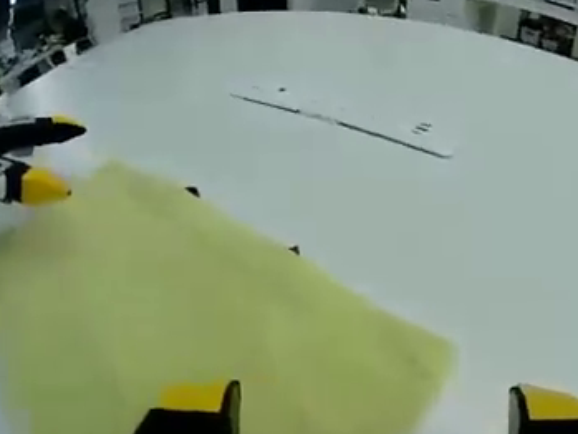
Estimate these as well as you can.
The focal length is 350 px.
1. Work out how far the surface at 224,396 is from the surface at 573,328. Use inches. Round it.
7 in.
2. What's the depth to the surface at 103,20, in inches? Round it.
176 in.
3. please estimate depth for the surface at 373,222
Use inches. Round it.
9 in.
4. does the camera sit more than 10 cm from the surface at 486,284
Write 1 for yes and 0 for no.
1
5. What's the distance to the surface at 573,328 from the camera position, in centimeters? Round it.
15 cm.
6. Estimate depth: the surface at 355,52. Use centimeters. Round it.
57 cm.
